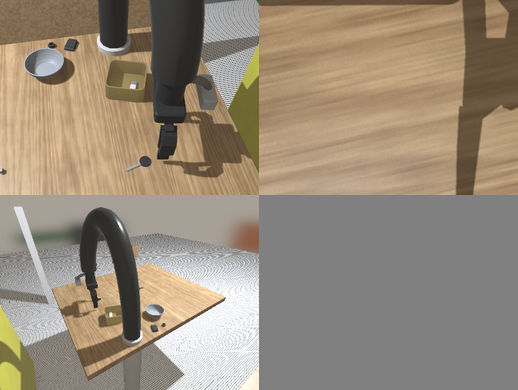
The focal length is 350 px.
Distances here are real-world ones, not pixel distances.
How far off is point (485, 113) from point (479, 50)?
28 mm

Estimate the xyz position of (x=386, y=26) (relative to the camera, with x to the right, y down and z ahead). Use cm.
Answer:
(-0.1, -3.0, 15.0)

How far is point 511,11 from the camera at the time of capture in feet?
0.509

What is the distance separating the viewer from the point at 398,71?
5.99 inches

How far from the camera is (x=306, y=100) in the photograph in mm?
149

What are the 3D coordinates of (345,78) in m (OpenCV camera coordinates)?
(-0.018, -0.008, 0.150)

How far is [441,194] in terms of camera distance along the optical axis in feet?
0.521

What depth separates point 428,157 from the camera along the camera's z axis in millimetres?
157

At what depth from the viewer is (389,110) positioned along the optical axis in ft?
0.502

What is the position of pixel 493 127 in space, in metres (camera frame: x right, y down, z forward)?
(0.046, 0.013, 0.159)

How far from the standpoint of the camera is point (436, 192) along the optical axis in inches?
6.24

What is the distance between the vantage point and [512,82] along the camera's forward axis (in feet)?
0.519

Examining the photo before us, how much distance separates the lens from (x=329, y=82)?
14.9 cm

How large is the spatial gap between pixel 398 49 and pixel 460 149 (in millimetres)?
51
